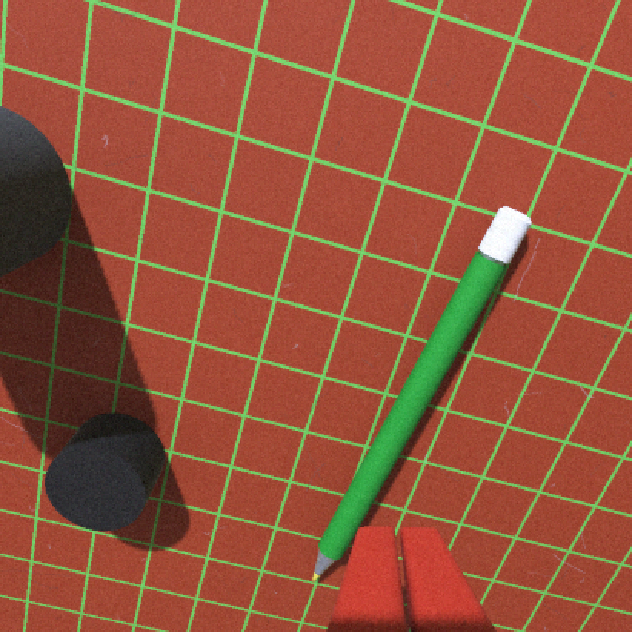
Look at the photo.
**Work out how far the pen near x=423, y=380 is from the camera's viewpoint.**
14.2 centimetres

**Which is closer to the camera if you compare point x=148, y=557 and point x=439, y=308?**
Point x=439, y=308

**Estimate the distance between the camera and point x=614, y=352.**
14.6 centimetres

**What's the z-distance of the cap near x=105, y=472 from the camera?**
14.3 centimetres

**What is the Euclidean distance between the cap near x=105, y=472 and point x=140, y=526?**
3.6 centimetres

**Are the camera and point x=409, y=288 less than 8 centimetres apart?**
No

**Give the 3D distance separating point x=148, y=557 and the pen near x=423, y=380.**
10.0 centimetres

